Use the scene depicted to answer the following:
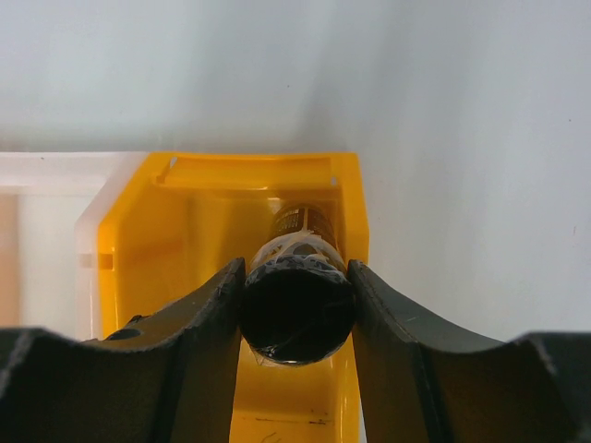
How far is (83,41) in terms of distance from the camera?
9.31 inches

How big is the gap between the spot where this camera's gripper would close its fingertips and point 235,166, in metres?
0.087

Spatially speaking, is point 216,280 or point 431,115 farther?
point 431,115

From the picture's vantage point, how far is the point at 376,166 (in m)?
0.226

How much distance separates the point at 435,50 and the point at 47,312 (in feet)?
1.023

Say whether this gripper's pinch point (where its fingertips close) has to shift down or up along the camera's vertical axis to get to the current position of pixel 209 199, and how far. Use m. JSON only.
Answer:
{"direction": "up", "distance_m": 0.033}

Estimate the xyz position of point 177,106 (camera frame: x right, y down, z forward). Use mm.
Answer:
(-80, -77, 234)

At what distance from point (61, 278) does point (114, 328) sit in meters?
0.111

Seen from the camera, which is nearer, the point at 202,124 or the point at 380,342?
the point at 380,342

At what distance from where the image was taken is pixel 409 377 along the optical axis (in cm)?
6.3

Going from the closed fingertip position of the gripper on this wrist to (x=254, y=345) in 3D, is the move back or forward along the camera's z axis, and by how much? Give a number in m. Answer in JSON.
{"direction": "back", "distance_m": 0.026}

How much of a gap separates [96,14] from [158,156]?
11.0cm

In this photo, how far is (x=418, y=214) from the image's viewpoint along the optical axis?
22.6 cm

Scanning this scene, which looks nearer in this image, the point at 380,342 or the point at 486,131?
the point at 380,342

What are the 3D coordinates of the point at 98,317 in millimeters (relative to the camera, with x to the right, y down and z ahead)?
(-95, 44, 168)

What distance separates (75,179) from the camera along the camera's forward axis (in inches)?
8.58

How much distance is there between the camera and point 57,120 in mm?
241

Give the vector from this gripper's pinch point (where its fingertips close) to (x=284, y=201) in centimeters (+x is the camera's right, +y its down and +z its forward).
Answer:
(-0.8, -3.1, 7.8)

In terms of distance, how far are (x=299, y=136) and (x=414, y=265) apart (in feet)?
0.358

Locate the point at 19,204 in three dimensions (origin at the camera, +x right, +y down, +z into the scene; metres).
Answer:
(-0.195, -0.014, 0.249)

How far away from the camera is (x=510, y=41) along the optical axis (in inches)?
8.50

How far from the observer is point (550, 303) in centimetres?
22.2

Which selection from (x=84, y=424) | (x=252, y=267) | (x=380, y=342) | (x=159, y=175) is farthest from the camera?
(x=159, y=175)

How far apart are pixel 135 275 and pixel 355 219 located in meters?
0.116

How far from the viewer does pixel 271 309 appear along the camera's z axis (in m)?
0.121

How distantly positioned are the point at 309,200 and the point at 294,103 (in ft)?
0.209

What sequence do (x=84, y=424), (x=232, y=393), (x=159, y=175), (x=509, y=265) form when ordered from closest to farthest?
(x=84, y=424)
(x=232, y=393)
(x=159, y=175)
(x=509, y=265)
